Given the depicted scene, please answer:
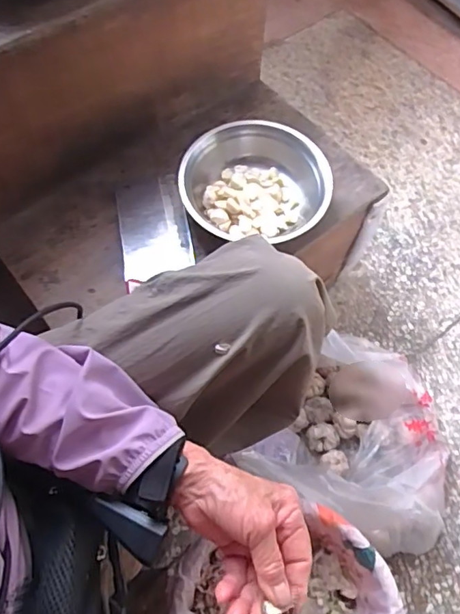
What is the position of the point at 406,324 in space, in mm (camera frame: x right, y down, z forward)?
(325, 30, 948)

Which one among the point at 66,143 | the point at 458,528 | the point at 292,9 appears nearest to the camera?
the point at 66,143

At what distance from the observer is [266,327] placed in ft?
1.432

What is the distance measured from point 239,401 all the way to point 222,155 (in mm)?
394

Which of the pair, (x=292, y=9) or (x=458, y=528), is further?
(x=292, y=9)

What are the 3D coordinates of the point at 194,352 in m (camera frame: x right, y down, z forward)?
(-0.031, 0.038, 0.440)

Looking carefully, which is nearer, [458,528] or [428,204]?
[458,528]

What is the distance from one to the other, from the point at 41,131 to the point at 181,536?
0.624m

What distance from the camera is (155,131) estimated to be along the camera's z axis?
77.2 cm

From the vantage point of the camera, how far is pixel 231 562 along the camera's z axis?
0.437 meters

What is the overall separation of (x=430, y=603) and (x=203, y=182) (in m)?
0.699

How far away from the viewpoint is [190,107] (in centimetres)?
77.9

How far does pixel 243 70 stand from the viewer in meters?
0.785

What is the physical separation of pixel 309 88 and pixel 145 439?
103.8 cm

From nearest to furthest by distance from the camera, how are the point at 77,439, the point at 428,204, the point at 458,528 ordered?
1. the point at 77,439
2. the point at 458,528
3. the point at 428,204

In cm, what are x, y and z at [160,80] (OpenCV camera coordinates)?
(-9.9, -32.0, 70.6)

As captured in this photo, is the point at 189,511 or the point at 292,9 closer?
the point at 189,511

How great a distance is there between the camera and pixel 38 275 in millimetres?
680

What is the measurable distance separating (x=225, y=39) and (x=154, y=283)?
45.1cm

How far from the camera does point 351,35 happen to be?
1257mm

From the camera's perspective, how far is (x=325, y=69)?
1218 millimetres

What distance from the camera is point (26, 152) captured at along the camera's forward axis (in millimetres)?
660

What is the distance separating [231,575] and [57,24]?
0.576 metres
